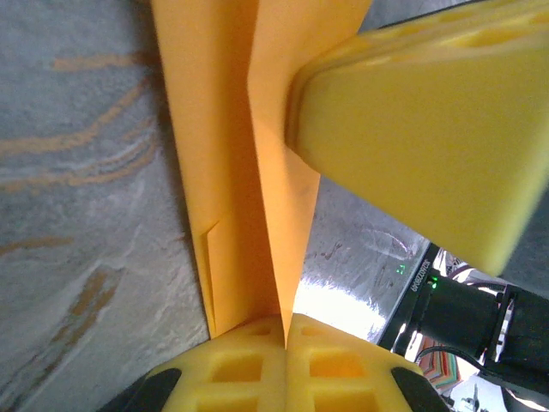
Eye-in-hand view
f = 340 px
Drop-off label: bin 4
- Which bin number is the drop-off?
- Bin 4
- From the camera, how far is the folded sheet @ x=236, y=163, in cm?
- 6.0 cm
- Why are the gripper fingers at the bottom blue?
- They aren't blue; they're yellow.
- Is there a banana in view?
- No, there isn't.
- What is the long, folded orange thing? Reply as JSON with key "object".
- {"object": "folded orange sheet"}
